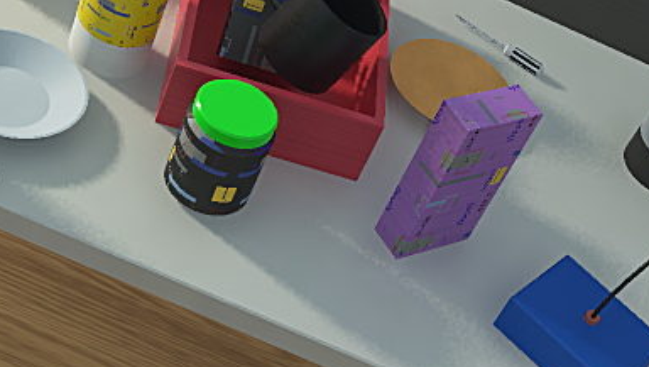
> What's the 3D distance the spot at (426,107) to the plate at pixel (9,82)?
Somewhere around 0.43 m.
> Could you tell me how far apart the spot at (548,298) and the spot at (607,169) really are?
The distance is about 0.28 m.
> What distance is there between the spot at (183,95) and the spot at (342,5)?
Best guess: 0.19 m.
